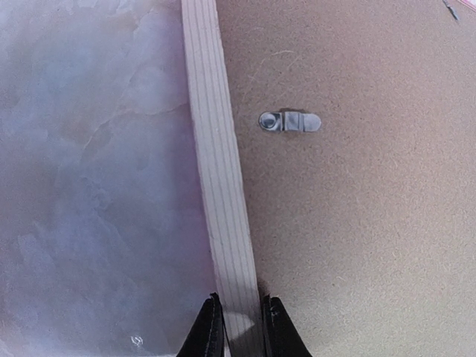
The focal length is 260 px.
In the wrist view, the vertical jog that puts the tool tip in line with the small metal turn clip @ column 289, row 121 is 0.061 m up.
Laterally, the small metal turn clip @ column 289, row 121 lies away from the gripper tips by 0.021 m right.
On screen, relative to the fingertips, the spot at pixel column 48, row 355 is lower.
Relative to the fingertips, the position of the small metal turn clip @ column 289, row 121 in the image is higher.
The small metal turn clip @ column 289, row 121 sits 0.109 m from the camera.
